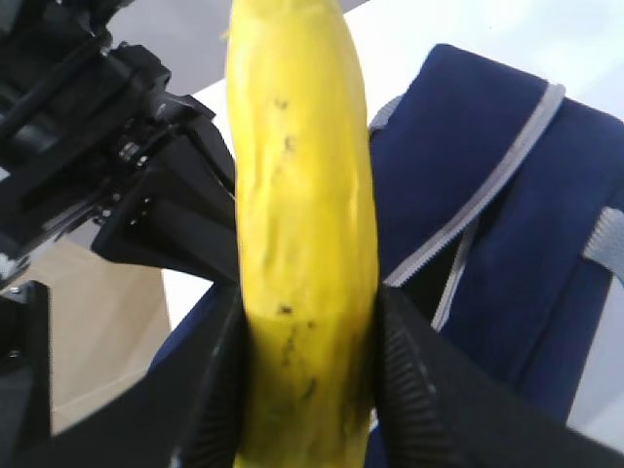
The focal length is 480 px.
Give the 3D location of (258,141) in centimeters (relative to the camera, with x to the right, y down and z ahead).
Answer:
(-1.2, -1.6, 10.1)

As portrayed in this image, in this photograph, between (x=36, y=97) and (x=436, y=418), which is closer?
(x=436, y=418)

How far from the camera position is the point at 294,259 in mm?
100

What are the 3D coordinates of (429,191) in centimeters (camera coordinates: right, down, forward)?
(4.3, -0.9, 17.9)

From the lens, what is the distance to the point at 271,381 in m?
0.10

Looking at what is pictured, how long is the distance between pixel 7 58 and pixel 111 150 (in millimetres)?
43

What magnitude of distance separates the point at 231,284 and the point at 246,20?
115 mm

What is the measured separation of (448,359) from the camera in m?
0.08

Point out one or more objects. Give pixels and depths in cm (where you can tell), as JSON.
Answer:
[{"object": "bag", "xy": [507, 234]}, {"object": "banana", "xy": [302, 224], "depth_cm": 10.0}]

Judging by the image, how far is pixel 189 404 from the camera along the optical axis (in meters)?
0.07

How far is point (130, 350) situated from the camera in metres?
1.45

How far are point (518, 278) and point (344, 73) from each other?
0.13 m

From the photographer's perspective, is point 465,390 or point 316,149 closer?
point 465,390

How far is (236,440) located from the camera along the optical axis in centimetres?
9.9

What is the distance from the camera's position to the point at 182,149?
0.18m

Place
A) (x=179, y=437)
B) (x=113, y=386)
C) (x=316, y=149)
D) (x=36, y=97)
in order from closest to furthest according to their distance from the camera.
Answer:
(x=179, y=437), (x=316, y=149), (x=36, y=97), (x=113, y=386)

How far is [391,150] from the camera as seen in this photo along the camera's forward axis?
0.18 m

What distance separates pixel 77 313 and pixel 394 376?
1.72 m
